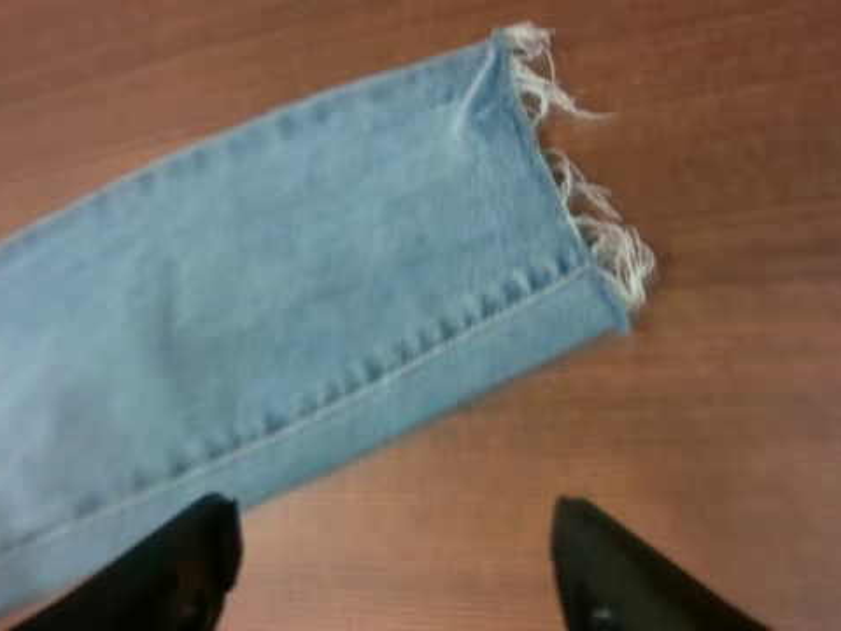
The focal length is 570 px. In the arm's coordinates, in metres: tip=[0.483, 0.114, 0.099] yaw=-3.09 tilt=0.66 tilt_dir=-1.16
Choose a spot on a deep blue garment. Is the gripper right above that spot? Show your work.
Deep blue garment: at (333, 270)
Where the gripper would land: (480, 468)
Offset right in the picture ≈ -0.056 m
Offset up in the picture ≈ 0.075 m
Picture right, in the arm's axes = (cos(yaw), sin(yaw)) = (cos(-3.09), sin(-3.09)) = (-0.999, -0.052)
Picture up, in the arm's axes = (-sin(yaw), cos(yaw)) = (0.052, -0.999)
Move = offset right × picture right + offset up × picture up = -0.056 × (-0.999, -0.052) + 0.075 × (0.052, -0.999) = (0.060, -0.072) m
Goal = tip + move = (0.483, 0.114) + (0.060, -0.072) = (0.543, 0.042) m
Length of the move = √(0.060² + (-0.072)²) = 0.094 m
Lined up (within 0.02 m)? 0.094 ≥ 0.02, so no
